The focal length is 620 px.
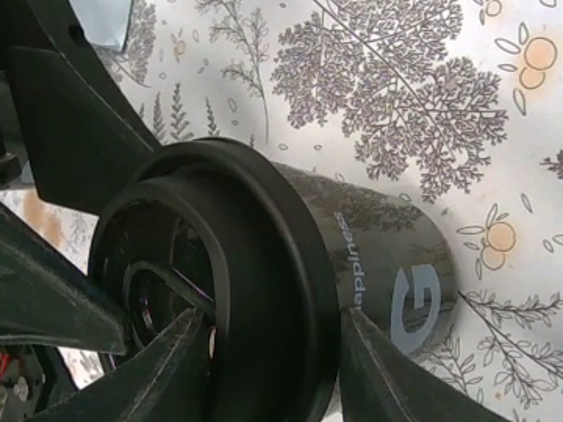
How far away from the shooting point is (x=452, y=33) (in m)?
0.222

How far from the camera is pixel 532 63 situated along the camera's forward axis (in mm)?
200

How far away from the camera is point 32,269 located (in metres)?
0.156

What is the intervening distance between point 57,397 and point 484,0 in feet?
1.304

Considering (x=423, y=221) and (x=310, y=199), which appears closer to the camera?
(x=310, y=199)

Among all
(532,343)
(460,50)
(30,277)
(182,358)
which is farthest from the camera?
(460,50)

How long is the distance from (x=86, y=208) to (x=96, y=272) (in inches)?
2.31

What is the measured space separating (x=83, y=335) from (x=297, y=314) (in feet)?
0.211

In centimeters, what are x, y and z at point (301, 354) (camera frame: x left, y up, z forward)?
(-0.4, -3.3, 13.8)

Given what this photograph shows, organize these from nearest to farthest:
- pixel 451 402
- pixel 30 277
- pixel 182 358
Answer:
pixel 451 402 → pixel 182 358 → pixel 30 277

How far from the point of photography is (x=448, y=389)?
93mm

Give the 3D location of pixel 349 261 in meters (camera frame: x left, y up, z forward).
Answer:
(-0.017, -0.013, 0.154)

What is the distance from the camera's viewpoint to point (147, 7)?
36.8 cm

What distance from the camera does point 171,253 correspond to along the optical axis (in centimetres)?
15.6

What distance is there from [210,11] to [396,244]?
196mm

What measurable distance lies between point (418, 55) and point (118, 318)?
14.5 cm

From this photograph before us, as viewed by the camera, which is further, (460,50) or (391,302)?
(460,50)

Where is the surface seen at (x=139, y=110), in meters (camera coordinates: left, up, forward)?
(0.085, 0.060, 0.371)

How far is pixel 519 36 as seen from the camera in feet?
0.668

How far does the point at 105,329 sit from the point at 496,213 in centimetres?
13.1

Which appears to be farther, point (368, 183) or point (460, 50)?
point (368, 183)

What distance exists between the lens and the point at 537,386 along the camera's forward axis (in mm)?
194

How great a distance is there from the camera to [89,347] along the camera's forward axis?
0.550 feet
